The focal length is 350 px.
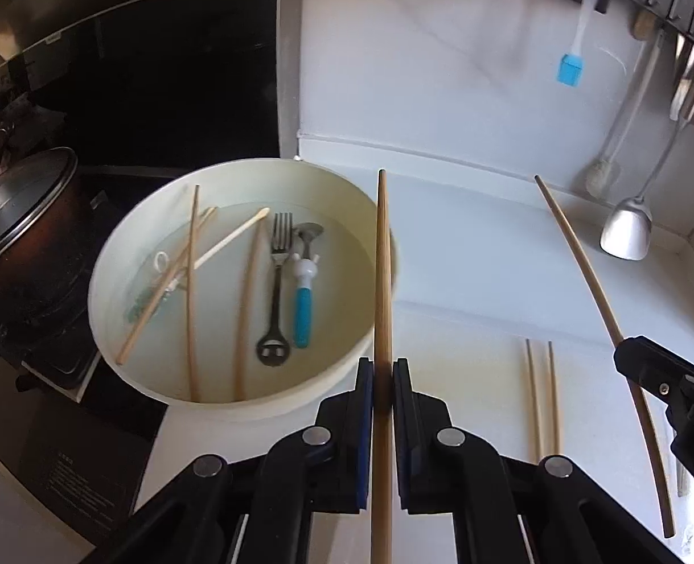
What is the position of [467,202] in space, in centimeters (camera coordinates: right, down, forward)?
(17.3, -11.5, 47.6)

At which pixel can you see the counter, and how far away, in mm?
[468, 242], 420 mm

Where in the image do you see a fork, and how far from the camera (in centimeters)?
(278, 265), 34.9 centimeters

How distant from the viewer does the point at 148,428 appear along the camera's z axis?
0.26 meters

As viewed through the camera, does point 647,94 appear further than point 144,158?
No

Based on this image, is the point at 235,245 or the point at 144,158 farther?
the point at 144,158

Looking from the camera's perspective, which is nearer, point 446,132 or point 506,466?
point 506,466

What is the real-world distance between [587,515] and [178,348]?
0.32m

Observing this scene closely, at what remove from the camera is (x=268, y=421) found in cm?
27.1

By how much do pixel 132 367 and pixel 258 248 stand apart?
17.9cm

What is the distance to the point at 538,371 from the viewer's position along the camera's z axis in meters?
0.29

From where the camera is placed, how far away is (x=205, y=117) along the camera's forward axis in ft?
1.39

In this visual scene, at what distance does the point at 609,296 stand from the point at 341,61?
19.17 inches

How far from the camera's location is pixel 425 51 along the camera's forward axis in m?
0.38

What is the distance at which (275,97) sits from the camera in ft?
1.27

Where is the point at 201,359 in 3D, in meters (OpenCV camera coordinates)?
(-0.129, 0.068, 0.283)

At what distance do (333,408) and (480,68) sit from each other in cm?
45.8

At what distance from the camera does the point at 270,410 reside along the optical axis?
232mm

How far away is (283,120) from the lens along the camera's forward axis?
0.43 meters
